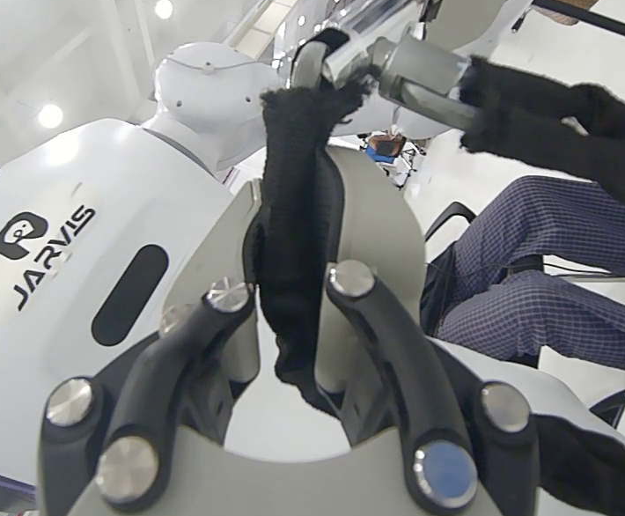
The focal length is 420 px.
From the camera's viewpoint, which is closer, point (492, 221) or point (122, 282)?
point (122, 282)

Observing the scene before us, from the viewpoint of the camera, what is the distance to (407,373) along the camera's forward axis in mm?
75

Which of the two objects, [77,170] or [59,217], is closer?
[59,217]

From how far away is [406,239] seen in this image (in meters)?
0.099

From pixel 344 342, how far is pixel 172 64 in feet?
1.388

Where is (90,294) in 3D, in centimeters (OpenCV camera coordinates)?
(-13.8, 2.3, 26.1)

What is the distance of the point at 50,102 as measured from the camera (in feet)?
13.164

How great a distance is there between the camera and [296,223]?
0.358ft

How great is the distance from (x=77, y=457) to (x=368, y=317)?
5.2 centimetres

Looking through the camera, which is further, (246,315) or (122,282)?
(122,282)

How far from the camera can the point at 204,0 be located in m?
5.468

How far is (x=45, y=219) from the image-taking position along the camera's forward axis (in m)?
0.263

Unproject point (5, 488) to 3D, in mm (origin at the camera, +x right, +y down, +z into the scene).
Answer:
(-189, 142, 268)

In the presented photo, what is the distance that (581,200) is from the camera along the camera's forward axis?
1.031 metres

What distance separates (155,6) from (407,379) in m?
5.972

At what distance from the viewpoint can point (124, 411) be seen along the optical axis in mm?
70
